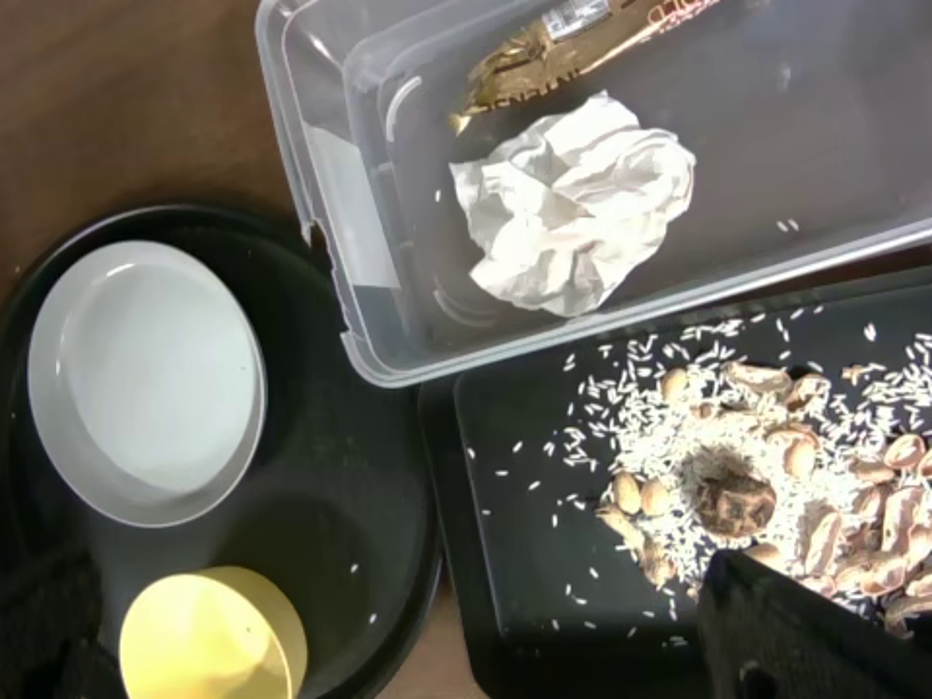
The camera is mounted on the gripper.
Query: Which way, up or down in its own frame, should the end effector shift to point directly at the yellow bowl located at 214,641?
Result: down
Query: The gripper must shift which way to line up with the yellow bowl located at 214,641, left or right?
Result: left
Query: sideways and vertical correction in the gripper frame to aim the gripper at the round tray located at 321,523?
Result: left 4.9 centimetres / down 19.2 centimetres
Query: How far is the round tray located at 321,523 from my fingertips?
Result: 31.2 centimetres
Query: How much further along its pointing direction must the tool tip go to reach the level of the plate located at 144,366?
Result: 31.2 centimetres
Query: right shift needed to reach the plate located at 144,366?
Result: no
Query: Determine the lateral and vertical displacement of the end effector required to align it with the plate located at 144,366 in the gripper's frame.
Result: left 17.4 centimetres / down 11.8 centimetres
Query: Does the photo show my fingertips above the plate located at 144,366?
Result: no
